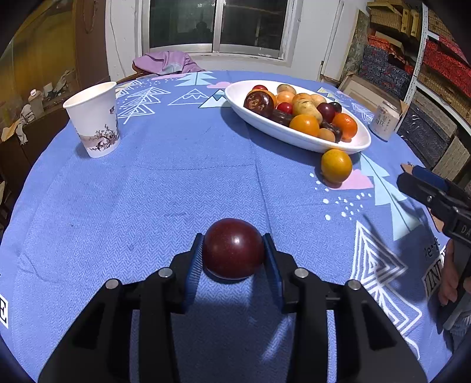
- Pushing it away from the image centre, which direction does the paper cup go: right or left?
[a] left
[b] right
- [a] left
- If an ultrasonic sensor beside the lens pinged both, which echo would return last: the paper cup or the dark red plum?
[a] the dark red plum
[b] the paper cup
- [b] the paper cup
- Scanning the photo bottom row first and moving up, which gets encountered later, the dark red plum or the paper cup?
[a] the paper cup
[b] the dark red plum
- [a] the paper cup
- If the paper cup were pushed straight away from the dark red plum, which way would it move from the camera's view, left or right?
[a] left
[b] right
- [a] left
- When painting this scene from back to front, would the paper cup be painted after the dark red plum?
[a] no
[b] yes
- [a] no
